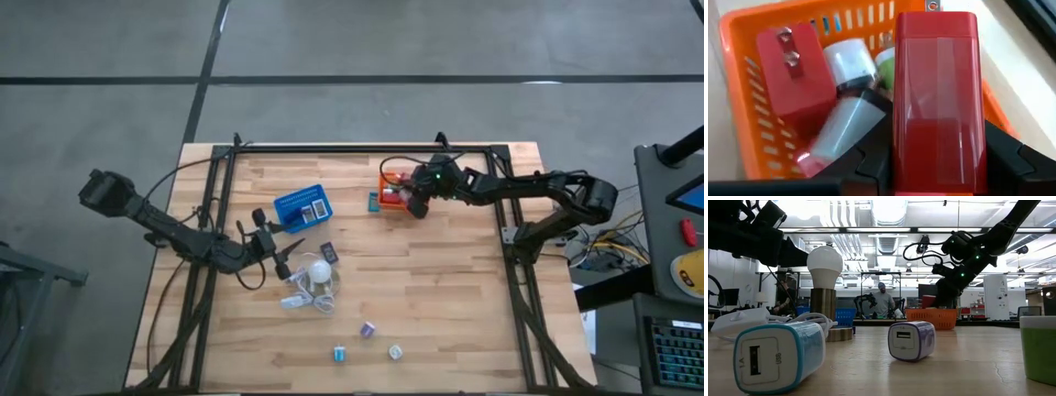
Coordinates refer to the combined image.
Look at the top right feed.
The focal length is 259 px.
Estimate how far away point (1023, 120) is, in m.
0.197
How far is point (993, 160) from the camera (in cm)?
7.3
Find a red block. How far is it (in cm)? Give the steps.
Position in the image: (935, 93)
Endpoints: (940, 12), (940, 192)
Span in the image = 192 - 12 = 180 px
Physical span ≈ 5.6 cm
Depth = focal length × physical span / span in the image = 259 × 5.6 / 180 = 8.1 cm
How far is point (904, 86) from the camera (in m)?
0.079
